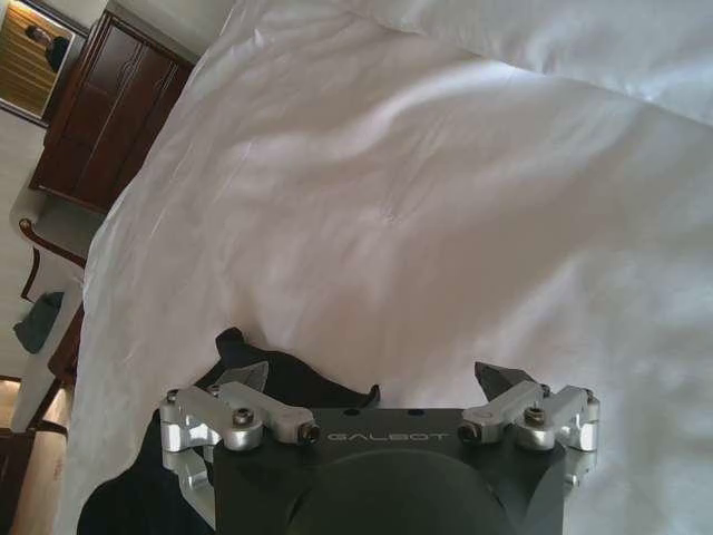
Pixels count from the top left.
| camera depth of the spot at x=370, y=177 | 430 millimeters |
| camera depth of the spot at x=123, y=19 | 2301 millimeters |
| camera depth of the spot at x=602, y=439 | 201 millimeters |
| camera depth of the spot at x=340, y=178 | 469 millimeters |
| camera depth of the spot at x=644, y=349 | 200 millimeters |
